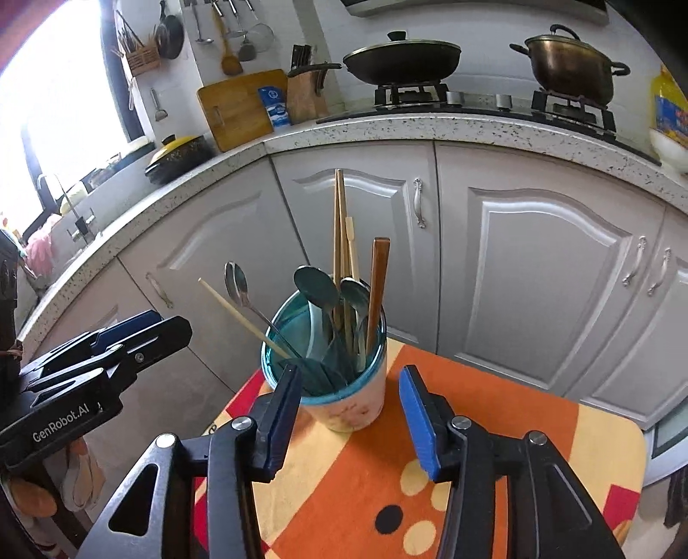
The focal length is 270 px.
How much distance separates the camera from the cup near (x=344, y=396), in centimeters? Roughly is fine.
Approximately 20 centimeters.
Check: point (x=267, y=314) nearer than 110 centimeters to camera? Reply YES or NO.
YES.
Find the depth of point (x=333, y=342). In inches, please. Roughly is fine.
Approximately 10 inches.
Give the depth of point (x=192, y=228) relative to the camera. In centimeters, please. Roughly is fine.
Approximately 52 centimeters.
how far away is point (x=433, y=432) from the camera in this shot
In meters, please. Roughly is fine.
Approximately 0.07 meters.
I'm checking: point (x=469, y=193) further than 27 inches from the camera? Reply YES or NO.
NO.
